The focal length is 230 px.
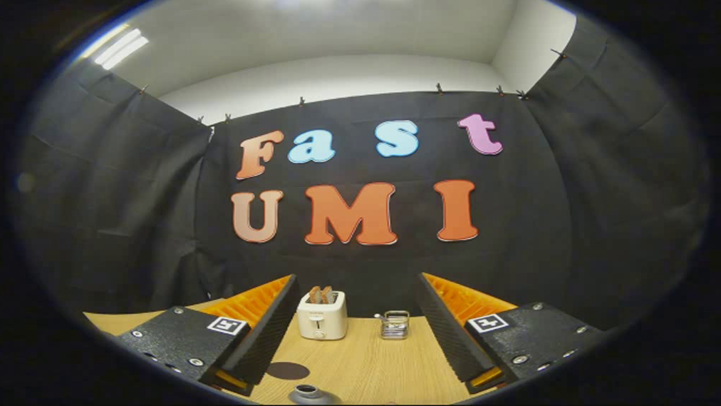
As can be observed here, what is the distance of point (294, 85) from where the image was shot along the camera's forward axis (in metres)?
1.406

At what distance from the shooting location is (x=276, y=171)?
40.24 inches

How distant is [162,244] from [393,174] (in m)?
1.118

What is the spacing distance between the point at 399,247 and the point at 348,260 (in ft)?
0.692

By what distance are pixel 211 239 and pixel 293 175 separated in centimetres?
57.1

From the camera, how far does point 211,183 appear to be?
1052mm

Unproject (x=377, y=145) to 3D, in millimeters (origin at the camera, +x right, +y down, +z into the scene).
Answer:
(73, -283, 971)

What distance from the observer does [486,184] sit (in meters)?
0.881

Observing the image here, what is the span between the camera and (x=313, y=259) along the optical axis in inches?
36.45

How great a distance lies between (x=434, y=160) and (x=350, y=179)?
14.34 inches

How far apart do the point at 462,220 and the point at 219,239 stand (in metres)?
1.126

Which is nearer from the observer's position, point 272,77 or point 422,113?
point 422,113

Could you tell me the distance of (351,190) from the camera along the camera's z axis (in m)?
0.951

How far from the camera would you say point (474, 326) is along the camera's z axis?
0.077 meters

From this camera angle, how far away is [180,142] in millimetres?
940

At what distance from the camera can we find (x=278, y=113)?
1.092 m

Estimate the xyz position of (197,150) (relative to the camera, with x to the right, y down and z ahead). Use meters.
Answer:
(-0.918, -0.336, 1.052)

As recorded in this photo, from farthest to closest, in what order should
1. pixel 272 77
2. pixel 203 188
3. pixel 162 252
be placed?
pixel 272 77
pixel 203 188
pixel 162 252

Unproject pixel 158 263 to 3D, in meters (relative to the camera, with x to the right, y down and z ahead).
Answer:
(-0.905, 0.327, 0.716)

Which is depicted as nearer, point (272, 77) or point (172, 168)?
point (172, 168)

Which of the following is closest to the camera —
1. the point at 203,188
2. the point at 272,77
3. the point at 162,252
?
the point at 162,252

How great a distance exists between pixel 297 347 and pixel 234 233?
2.320ft

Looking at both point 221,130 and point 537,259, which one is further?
point 221,130
